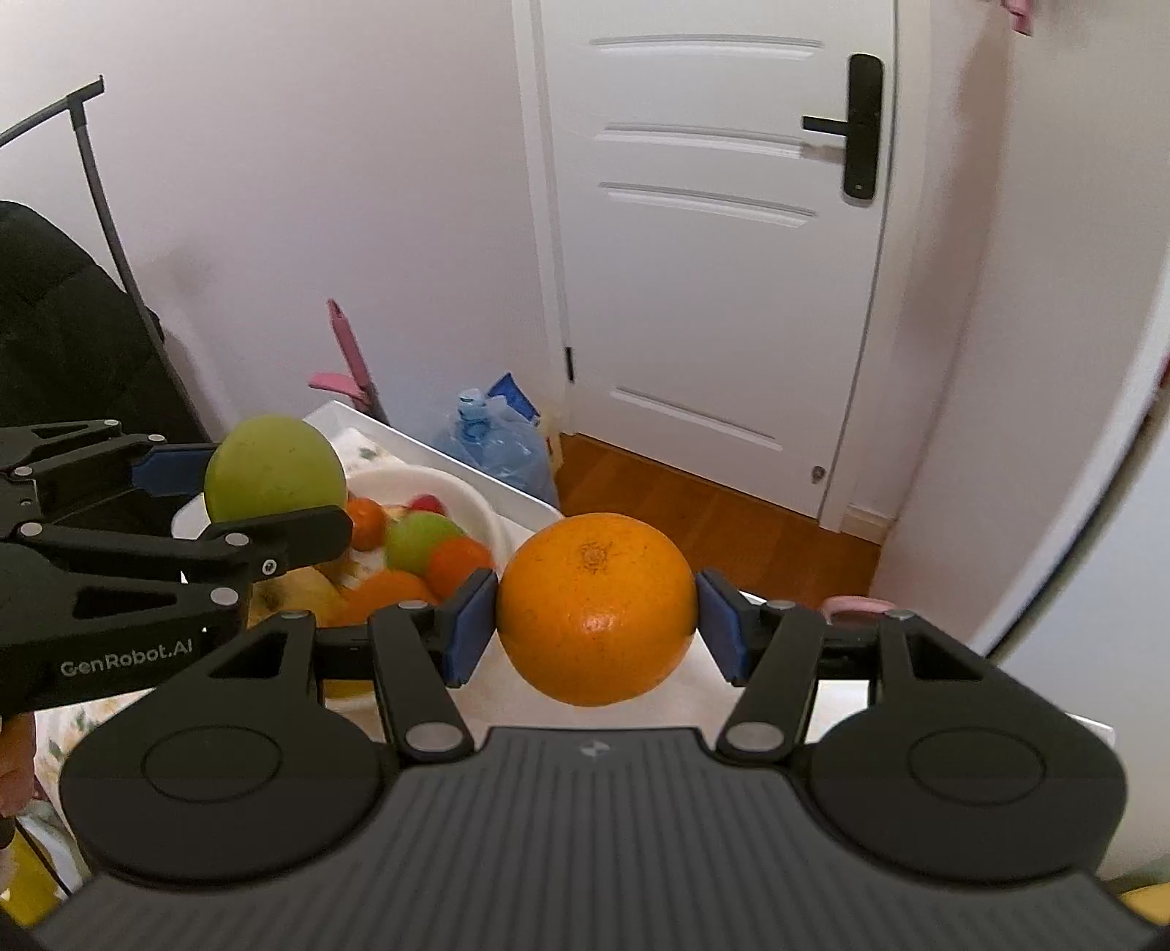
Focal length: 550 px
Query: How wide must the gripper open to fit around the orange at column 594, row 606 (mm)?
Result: 47
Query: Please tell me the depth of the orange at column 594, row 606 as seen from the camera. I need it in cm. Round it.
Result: 12
